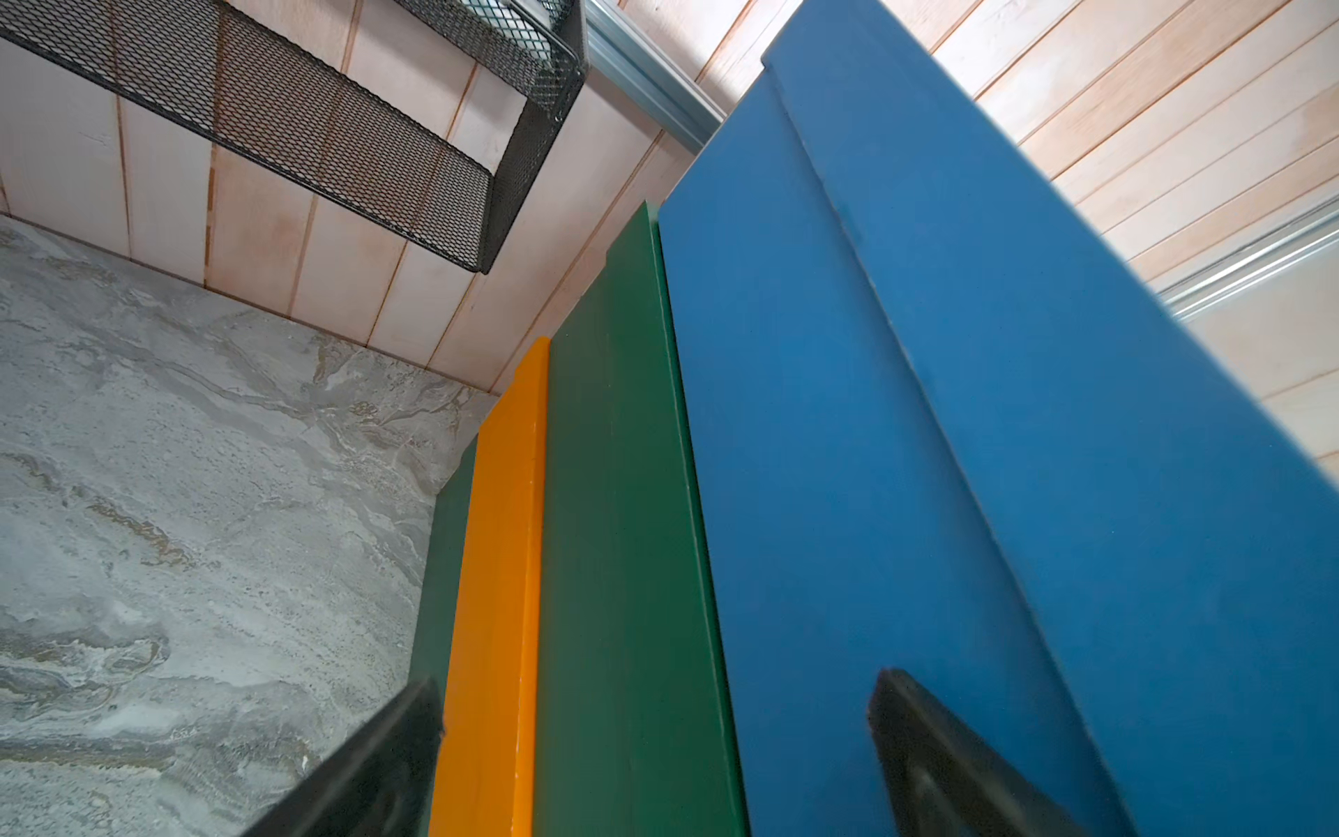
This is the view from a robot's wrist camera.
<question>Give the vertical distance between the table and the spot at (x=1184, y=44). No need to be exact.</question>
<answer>Approximately 25 in.</answer>
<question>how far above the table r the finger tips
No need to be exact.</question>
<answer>Approximately 15 in.</answer>
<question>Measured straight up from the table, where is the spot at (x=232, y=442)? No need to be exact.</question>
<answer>Approximately 0 in.</answer>
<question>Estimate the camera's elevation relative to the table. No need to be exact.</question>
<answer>Approximately 18 in.</answer>
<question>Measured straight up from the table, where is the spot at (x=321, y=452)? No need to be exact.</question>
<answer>Approximately 0 in.</answer>
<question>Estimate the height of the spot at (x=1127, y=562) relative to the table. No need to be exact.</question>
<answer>Approximately 18 in.</answer>
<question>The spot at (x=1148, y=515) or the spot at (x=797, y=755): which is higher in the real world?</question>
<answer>The spot at (x=1148, y=515).</answer>
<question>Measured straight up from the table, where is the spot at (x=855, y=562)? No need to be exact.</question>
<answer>Approximately 16 in.</answer>
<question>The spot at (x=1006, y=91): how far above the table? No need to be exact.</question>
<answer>Approximately 21 in.</answer>
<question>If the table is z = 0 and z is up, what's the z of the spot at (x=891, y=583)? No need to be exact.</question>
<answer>Approximately 16 in.</answer>
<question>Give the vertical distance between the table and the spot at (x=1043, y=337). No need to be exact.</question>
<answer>Approximately 18 in.</answer>
